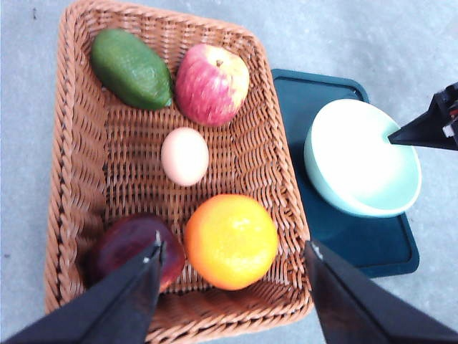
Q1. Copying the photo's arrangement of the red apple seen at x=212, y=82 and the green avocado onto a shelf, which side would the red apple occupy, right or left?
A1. Right.

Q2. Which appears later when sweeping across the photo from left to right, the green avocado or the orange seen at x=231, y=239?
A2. The orange.

